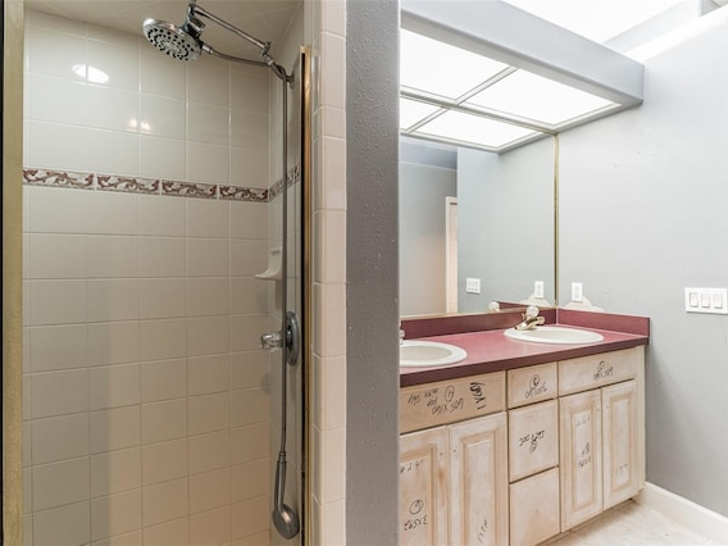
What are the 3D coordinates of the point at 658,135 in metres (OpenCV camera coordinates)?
(1.46, -0.68, 1.70)

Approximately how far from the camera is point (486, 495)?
126 cm

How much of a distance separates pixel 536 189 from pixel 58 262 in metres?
2.40

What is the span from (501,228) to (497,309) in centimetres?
49

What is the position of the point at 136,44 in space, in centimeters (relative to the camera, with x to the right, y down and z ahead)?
(-88, -89, 141)

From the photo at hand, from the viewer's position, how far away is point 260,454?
161cm

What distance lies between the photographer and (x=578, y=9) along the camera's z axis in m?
2.03

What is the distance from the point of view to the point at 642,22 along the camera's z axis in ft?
6.88

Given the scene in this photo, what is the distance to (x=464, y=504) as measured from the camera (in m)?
1.22

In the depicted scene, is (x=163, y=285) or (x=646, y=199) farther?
(x=646, y=199)

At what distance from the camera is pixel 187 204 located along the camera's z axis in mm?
1504

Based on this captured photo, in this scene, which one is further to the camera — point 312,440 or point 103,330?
point 103,330

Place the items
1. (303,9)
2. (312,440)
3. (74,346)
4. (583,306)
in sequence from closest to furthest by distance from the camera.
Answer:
(312,440), (303,9), (74,346), (583,306)

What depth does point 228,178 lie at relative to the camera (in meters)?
1.56

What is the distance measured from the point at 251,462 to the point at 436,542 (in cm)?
86

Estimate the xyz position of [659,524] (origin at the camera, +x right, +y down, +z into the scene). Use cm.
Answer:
(138, 118, 160)

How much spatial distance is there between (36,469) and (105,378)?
362 millimetres

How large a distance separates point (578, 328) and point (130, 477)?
7.53 feet

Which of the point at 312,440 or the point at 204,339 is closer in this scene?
the point at 312,440

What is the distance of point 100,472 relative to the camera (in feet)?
4.55

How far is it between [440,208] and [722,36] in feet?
4.57

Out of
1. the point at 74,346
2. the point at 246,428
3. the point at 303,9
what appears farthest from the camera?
the point at 246,428

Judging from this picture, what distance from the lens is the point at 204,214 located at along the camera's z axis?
5.00ft
